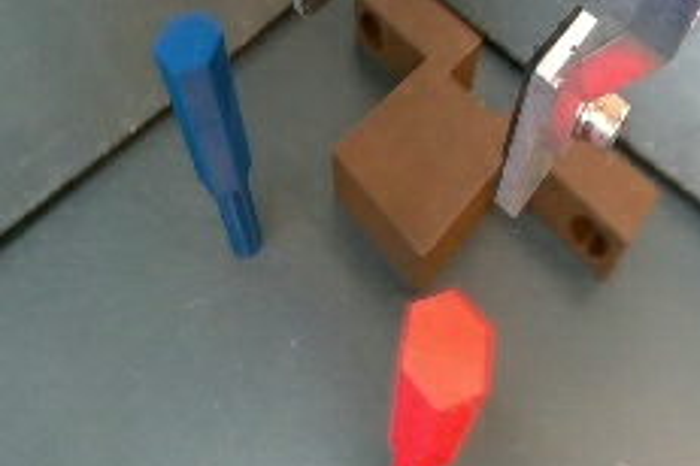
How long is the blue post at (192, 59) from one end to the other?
0.096 meters
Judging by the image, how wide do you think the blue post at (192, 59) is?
0.020 meters
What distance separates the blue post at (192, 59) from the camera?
0.153 meters
